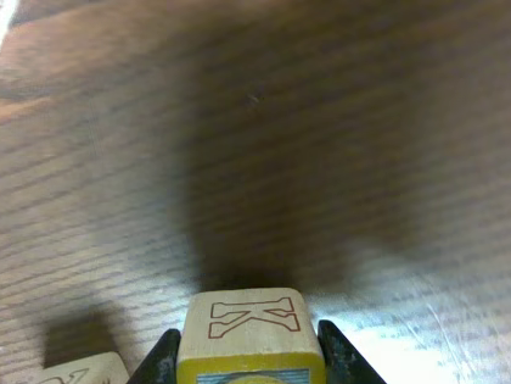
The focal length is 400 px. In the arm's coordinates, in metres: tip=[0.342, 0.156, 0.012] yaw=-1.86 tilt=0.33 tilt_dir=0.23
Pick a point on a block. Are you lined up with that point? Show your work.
Block: pixel (251, 366)
Where the gripper would land: (239, 362)
Error right in the picture ≈ 0.006 m
Error up in the picture ≈ 0.009 m
Picture right, in the arm's axes = (cos(yaw), sin(yaw)) = (cos(-1.86), sin(-1.86)) = (-0.285, -0.958)
Picture up, in the arm's axes = (-sin(yaw), cos(yaw)) = (0.958, -0.285)
Move = error right × picture right + error up × picture up = 0.006 × (-0.285, -0.958) + 0.009 × (0.958, -0.285) = (0.007, -0.008) m
Goal = tip + move = (0.342, 0.156) + (0.007, -0.008) = (0.349, 0.148) m
Length of the move = √(0.007² + (-0.008)²) = 0.011 m
Lined up (within 0.02 m)? 0.011 < 0.02, so yes
